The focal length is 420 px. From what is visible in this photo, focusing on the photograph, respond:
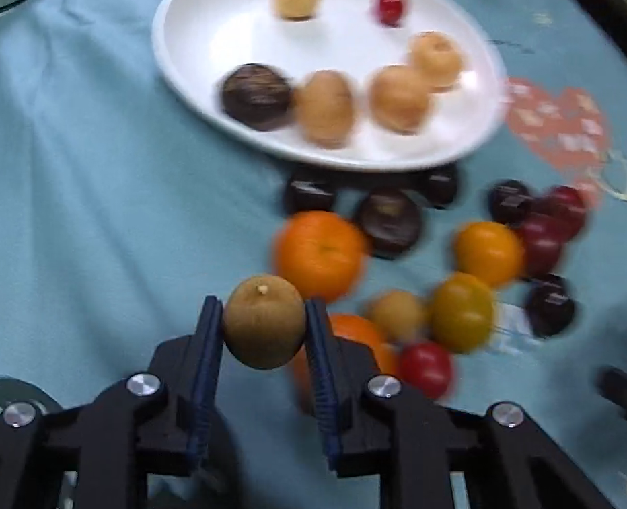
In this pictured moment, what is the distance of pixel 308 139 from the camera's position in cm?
24.1

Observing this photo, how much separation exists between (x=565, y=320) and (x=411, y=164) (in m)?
0.132

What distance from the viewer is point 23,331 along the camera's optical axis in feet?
0.552

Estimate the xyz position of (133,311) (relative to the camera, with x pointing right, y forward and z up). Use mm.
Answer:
(-86, 186, -29)

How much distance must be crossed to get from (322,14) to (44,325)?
0.308m

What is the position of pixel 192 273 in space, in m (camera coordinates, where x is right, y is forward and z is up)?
(-0.060, 0.202, -0.010)

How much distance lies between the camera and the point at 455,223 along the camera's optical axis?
24.6 cm

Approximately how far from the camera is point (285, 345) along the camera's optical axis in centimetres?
12.1

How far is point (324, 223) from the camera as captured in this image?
0.633ft

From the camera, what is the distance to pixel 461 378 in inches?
8.15

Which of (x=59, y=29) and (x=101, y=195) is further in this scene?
(x=59, y=29)

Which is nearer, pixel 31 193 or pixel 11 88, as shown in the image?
pixel 31 193

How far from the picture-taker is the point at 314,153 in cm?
20.3

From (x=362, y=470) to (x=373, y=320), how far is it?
0.124 metres

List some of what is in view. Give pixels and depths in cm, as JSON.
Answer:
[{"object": "blue tablecloth", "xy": [46, 206], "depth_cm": 19.6}, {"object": "white plate", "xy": [194, 44], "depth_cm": 25.5}, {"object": "small brown fruit", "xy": [263, 331], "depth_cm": 11.7}]

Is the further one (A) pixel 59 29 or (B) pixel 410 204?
(A) pixel 59 29

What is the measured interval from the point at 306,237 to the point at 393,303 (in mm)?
53

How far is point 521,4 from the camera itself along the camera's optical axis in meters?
0.392
